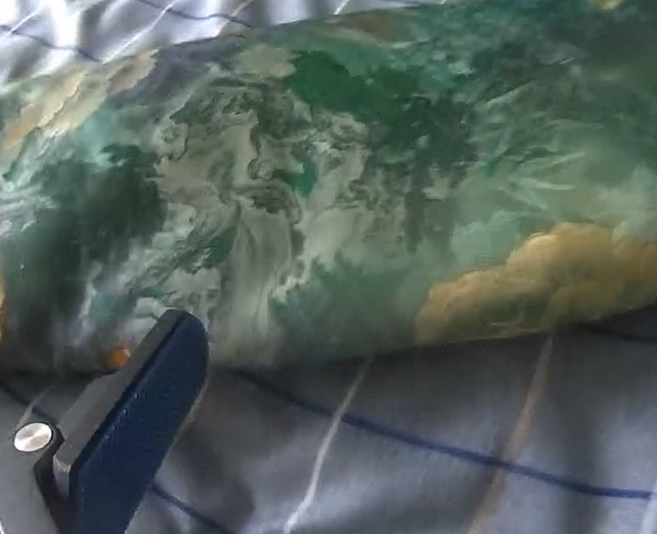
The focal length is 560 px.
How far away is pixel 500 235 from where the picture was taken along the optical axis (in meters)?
0.152

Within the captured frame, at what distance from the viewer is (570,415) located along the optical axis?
0.493ft

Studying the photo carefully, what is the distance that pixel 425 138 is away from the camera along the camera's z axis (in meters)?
0.174

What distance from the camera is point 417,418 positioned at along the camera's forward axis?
15.9 cm

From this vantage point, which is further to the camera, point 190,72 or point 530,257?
point 190,72

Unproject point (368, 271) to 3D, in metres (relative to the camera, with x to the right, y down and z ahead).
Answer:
(0.011, 0.001, 0.156)

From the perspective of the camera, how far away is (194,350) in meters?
0.109

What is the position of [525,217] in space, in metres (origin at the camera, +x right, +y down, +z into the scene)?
(0.056, -0.013, 0.153)

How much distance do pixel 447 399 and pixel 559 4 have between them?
0.596ft

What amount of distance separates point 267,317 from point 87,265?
63mm

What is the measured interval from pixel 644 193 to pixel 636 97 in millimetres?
47

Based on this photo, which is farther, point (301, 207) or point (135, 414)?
point (301, 207)

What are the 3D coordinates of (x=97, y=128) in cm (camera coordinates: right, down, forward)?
(-8.9, -4.8, 19.7)

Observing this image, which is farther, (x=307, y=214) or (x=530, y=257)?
(x=307, y=214)

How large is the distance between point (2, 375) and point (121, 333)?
6.5 centimetres

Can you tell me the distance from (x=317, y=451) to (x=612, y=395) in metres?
0.088

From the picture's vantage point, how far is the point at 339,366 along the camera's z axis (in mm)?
171

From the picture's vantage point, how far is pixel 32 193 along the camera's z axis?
0.602 feet

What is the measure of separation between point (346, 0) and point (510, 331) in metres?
0.203

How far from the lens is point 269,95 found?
0.641ft

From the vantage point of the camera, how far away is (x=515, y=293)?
0.144 m

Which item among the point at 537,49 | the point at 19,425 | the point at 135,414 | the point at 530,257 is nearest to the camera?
the point at 135,414

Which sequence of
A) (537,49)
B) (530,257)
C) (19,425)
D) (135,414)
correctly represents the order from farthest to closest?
1. (537,49)
2. (19,425)
3. (530,257)
4. (135,414)
